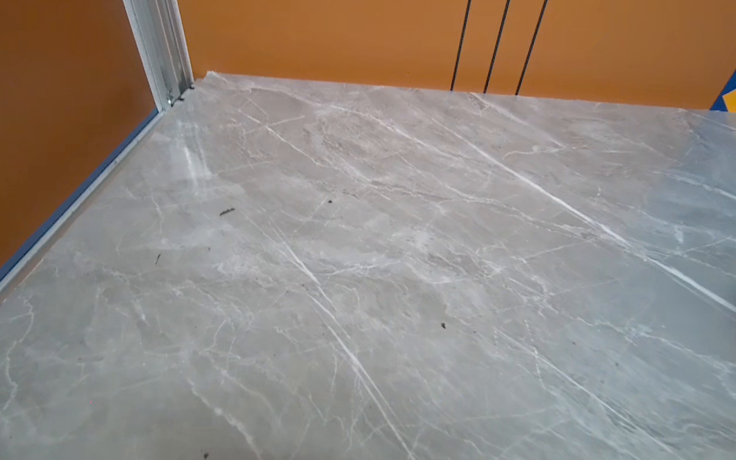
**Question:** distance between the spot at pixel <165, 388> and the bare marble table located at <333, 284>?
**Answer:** Somewhere around 10.8 cm.

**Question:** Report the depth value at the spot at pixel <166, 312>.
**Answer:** I'd say 21.9 cm.

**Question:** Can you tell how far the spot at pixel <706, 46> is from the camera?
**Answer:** It's roughly 44.1 cm from the lens.

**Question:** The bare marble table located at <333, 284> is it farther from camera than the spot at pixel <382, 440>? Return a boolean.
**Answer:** True

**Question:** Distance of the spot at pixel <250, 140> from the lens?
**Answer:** It's about 36.0 cm away.

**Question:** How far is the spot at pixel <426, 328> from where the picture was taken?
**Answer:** The camera is 22.4 cm from the spot at pixel <426, 328>.

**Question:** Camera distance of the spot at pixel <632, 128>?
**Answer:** 41.0 cm from the camera.

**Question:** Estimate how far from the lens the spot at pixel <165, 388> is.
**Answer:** Roughly 18.6 cm from the viewpoint.

